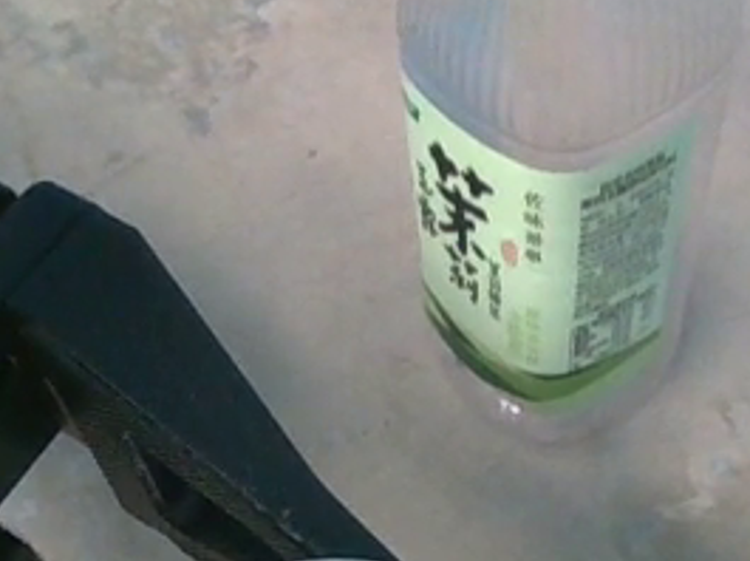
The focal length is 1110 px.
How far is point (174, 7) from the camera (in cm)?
45.6
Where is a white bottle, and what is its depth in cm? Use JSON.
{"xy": [570, 12], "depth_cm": 19.7}
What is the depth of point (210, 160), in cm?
39.8
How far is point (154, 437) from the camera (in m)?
0.14
